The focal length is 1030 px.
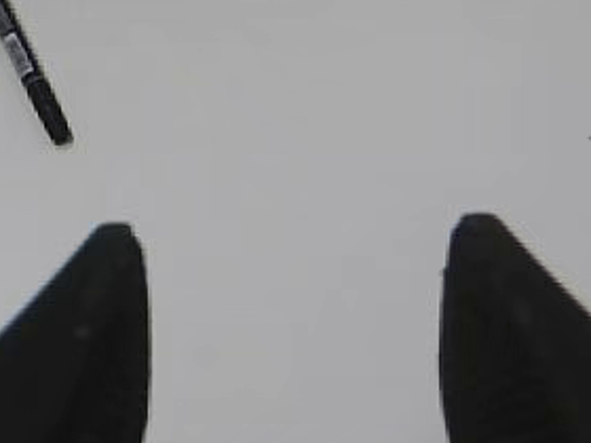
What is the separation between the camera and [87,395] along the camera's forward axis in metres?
0.09

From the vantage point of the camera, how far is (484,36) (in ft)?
1.43

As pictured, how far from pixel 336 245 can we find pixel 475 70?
10.3 cm

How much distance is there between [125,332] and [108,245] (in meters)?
0.01

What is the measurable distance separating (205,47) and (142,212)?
8.1 cm

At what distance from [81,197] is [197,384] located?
0.08 m

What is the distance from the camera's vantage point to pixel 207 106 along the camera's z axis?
0.41 meters

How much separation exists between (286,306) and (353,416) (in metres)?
0.04

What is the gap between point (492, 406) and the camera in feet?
0.33

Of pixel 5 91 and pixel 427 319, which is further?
pixel 5 91

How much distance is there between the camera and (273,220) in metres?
0.39

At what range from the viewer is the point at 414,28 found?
1.431 ft

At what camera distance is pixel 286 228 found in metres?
0.39

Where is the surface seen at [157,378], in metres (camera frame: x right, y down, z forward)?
(-0.046, 0.051, 0.355)

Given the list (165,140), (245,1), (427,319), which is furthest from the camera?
(245,1)

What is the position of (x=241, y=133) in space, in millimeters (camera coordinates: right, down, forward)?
(-21, -34, 404)

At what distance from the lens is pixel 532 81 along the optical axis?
426 mm

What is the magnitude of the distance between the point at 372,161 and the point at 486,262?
29.7 centimetres

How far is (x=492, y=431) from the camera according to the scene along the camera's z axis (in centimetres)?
10.2

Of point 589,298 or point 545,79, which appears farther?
point 545,79

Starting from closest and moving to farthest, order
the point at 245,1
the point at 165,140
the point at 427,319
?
1. the point at 427,319
2. the point at 165,140
3. the point at 245,1

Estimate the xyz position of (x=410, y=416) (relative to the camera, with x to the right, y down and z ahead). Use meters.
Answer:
(0.038, 0.064, 0.354)

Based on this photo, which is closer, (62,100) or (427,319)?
(427,319)
